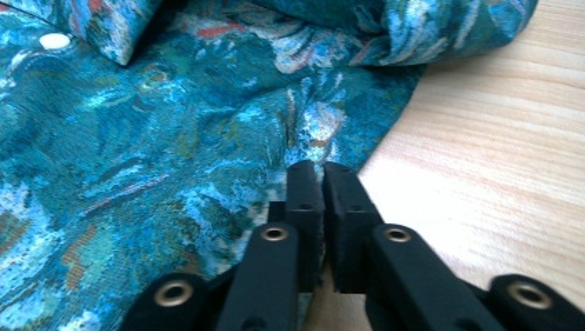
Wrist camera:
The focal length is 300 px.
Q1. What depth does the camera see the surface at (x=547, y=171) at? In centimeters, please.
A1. 12.3 cm.

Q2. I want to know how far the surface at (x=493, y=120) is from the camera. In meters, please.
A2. About 0.136 m from the camera.

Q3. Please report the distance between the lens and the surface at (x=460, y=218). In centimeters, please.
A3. Somewhere near 11.5 cm.

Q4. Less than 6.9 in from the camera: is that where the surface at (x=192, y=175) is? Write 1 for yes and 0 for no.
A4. 1

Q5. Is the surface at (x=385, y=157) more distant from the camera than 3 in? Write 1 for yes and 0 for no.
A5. 1

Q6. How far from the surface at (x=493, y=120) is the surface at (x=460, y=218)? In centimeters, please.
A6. Just about 5.4 cm.

